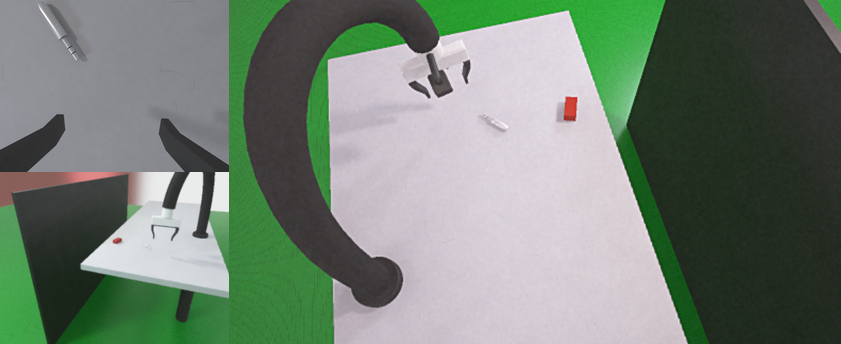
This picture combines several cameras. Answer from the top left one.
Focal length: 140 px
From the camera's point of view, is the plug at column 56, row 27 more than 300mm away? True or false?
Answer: false
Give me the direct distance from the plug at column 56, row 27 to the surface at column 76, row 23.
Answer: approx. 23mm
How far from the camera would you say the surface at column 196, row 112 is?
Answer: approx. 182mm
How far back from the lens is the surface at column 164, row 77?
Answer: approx. 170mm
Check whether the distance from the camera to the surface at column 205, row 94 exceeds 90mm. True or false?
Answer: true
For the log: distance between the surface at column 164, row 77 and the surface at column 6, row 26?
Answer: approx. 206mm
